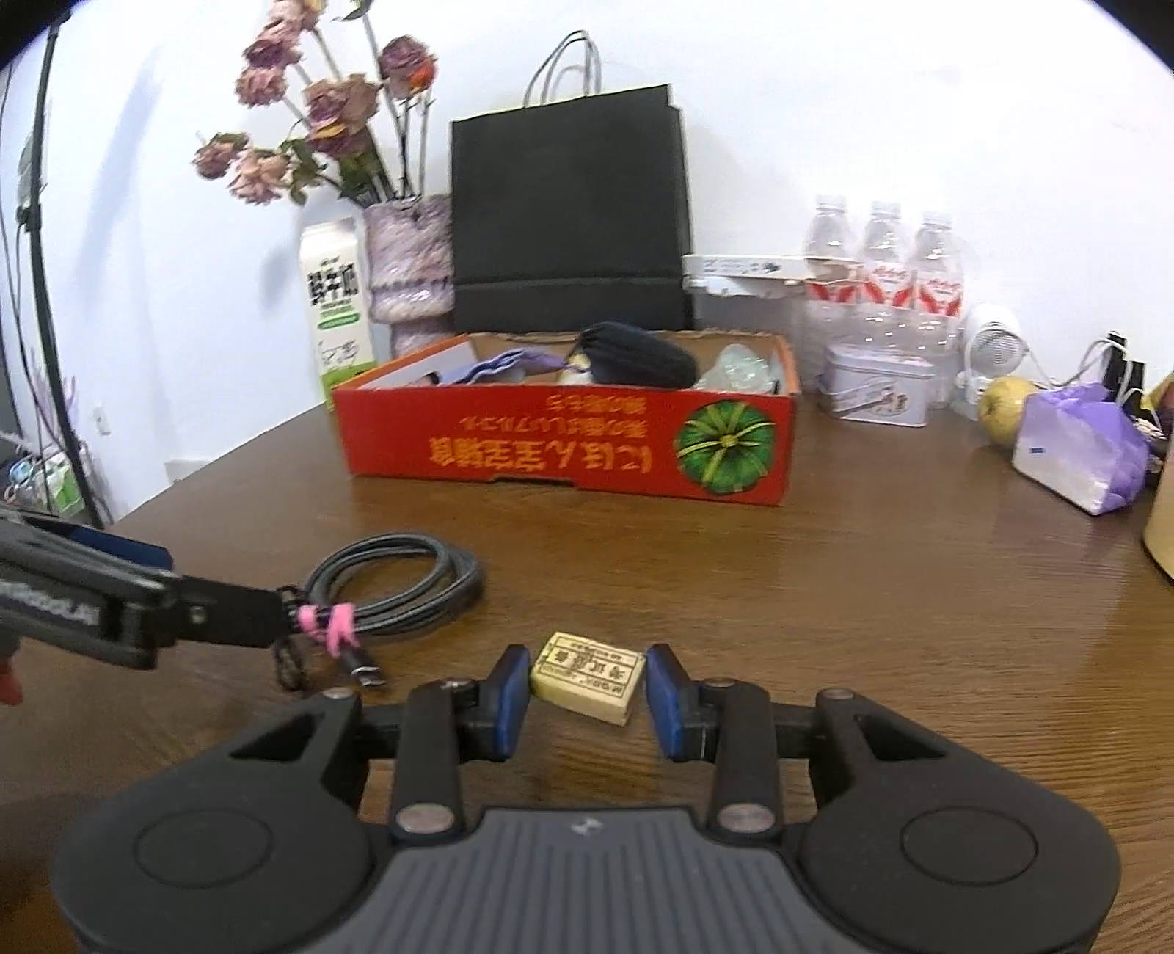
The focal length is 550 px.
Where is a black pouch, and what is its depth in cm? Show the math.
Position in the image: (621, 352)
Opposite edges: (572, 350), (695, 359)
Size in pixels = sqrt((695 - 572)**2 + (359 - 350)**2) = 123 px
Actual size ~ 6.9 cm
Distance = focal length * actual size / size in pixels = 550 * 6.9 / 123 = 30.9 cm
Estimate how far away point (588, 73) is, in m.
0.480
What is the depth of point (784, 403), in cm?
28.5
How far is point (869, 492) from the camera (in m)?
0.334
